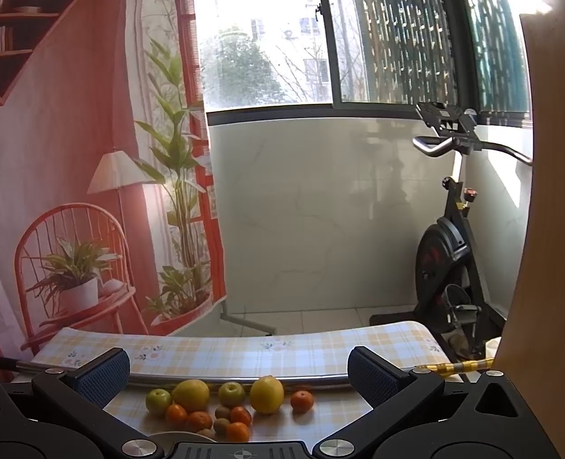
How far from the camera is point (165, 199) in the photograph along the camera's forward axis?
119.0 cm

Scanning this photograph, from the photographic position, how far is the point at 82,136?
0.86 m

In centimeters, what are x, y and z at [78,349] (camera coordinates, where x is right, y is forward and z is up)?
(-48.7, 65.9, -28.1)

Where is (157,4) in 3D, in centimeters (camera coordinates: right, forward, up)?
(-44.4, 103.8, 90.6)

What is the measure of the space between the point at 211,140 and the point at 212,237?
464mm

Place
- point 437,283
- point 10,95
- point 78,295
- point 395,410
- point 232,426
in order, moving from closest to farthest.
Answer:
1. point 395,410
2. point 232,426
3. point 10,95
4. point 78,295
5. point 437,283

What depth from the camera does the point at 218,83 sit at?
5.161 feet

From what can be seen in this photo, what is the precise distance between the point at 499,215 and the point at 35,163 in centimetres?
168.3

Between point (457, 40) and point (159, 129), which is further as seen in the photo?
point (457, 40)

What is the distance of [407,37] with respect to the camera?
1581 mm

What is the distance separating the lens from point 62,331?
741 mm

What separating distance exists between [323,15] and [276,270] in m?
1.35

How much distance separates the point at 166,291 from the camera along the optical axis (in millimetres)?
1228

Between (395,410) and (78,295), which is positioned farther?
(78,295)

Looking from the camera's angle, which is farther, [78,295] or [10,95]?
[78,295]

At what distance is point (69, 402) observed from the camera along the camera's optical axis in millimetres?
60

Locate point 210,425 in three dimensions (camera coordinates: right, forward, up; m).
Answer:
(-0.106, 0.446, -0.300)

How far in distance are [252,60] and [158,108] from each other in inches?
25.96

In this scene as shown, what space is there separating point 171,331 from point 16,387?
1289 mm

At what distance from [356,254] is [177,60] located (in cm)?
122.4

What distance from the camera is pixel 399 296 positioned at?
1.74m

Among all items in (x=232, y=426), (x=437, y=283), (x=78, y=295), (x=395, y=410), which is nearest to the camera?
(x=395, y=410)

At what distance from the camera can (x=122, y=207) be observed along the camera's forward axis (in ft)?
3.35
